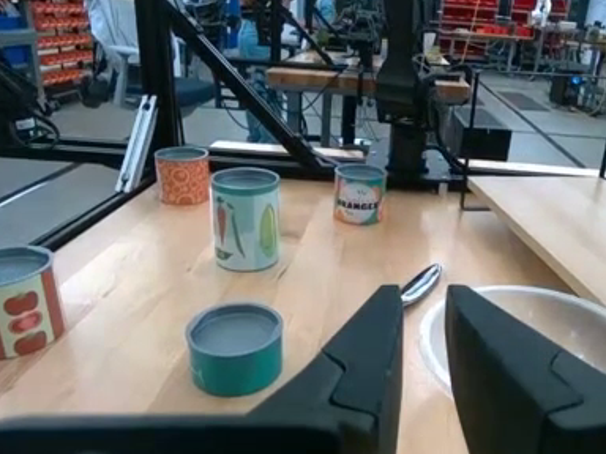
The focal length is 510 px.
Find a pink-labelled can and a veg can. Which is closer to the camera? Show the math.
Pink-labelled can: pixel (0, 281), depth: about 35.2 cm
Veg can: pixel (246, 186), depth: about 50.6 cm
Comparison: 35.2 < 50.6
Answer: pink-labelled can
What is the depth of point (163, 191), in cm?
64.5
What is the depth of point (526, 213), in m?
0.56
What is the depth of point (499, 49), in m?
4.18
